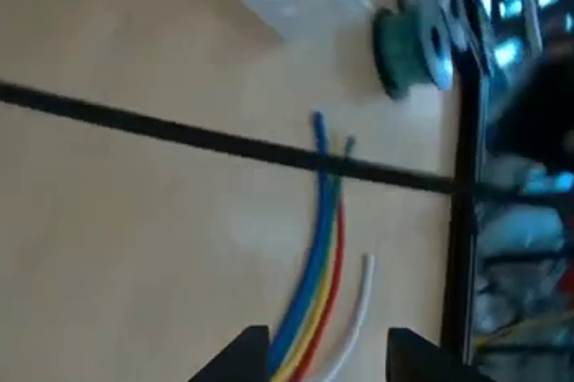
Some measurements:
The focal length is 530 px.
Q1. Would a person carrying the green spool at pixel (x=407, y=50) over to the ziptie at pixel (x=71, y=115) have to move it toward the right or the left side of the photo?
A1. left

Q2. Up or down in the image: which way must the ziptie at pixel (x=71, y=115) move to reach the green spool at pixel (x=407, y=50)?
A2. up

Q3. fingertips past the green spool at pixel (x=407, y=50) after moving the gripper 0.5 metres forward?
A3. yes

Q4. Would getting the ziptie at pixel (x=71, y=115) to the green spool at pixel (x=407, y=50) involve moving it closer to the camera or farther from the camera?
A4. farther

